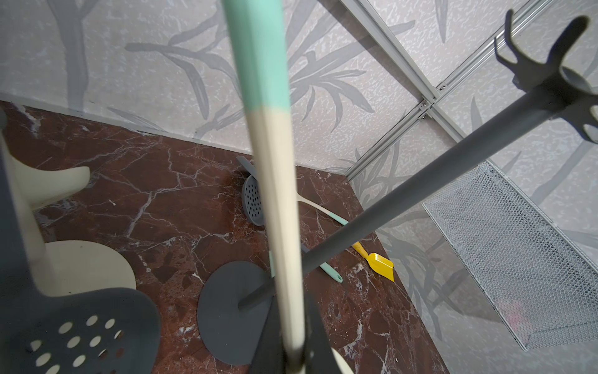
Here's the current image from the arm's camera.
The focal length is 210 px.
Q: Distance between end-effector fingertips and the grey shaft?
A: 17.0 cm
